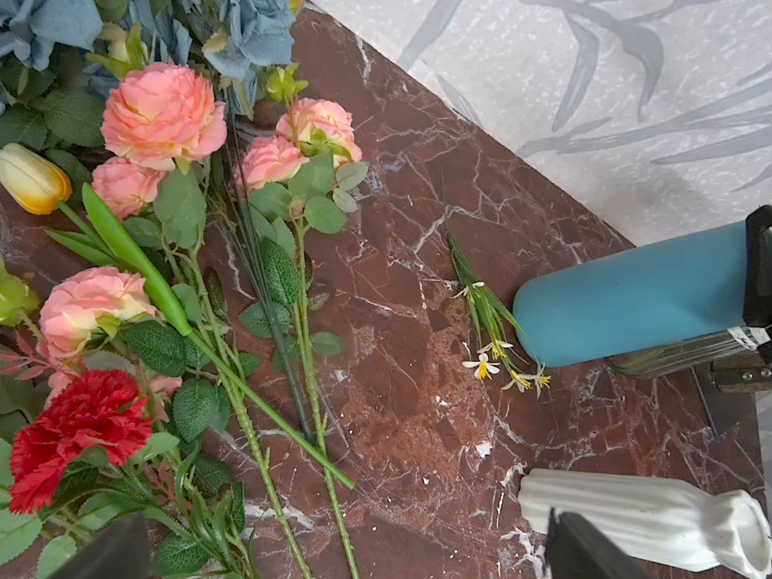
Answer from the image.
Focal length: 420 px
**Question:** To push the yellow tulip seen at (31, 178) closer to the blue vase seen at (656, 294), which way in the camera image should the gripper shove it, left or right?
**Answer:** Right

**Question:** Turning the camera which way, left or right, would fail to move the yellow tulip seen at (31, 178) toward the centre of the frame?
**Answer:** Right

**Question:** If x increases rightward in the image, is the image x of the white vase seen at (673, 525) minus the image x of the red bloom seen at (97, 409) positive or negative?
**Answer:** Positive

**Question:** When carrying the blue vase seen at (656, 294) past obstacles, does the arm need more clearance than with the yellow tulip seen at (31, 178)?
**Answer:** Yes

**Question:** If the robot shifts sideways to the camera's left, does it go toward or away from the red bloom seen at (97, 409)?
**Answer:** Toward

**Question:** A card covers exactly one half of the image, left or right. Which half must it be if the white vase seen at (673, 525) is hidden?
**Answer:** Right

